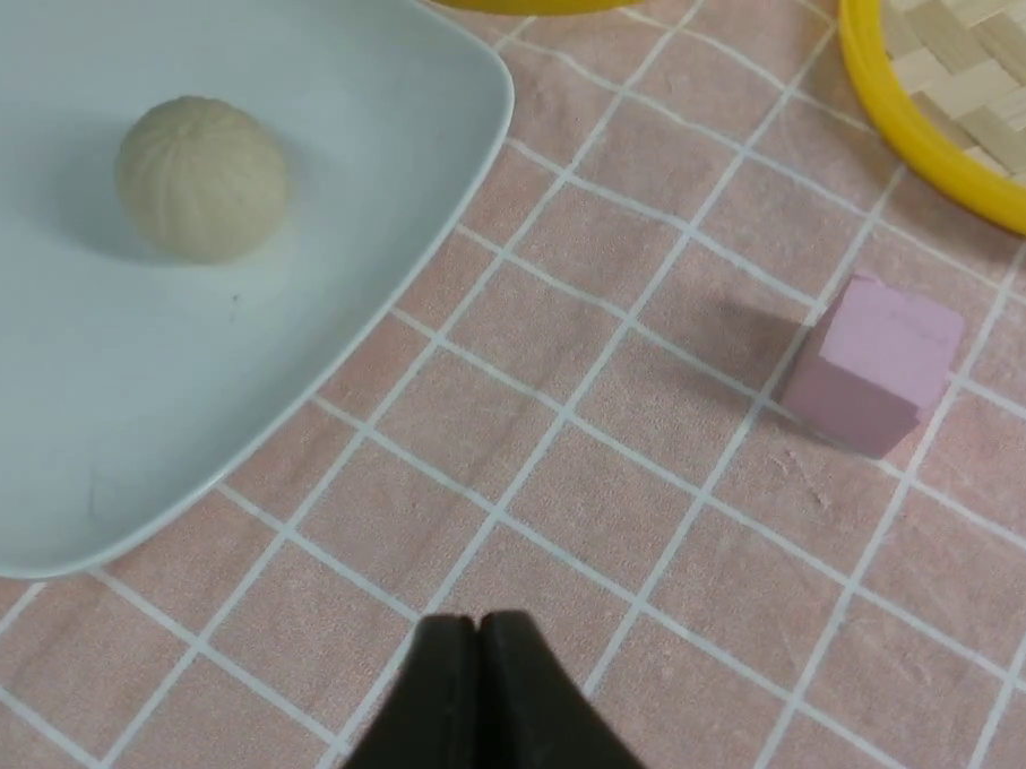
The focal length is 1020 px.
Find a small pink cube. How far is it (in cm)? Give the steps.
Pixel: (869, 374)
Edge pixels: (838, 439), (911, 294)
Span in pixels = sqrt((911 - 838)**2 + (439 - 294)**2) = 162 px
True span ~ 4.7 cm
Distance = focal length * true span / span in pixels = 1020 * 4.7 / 162 = 29.6 cm
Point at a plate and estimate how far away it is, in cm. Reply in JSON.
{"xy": [19, 377], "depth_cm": 32.1}
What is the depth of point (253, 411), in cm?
31.4
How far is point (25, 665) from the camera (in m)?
0.285
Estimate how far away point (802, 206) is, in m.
0.357
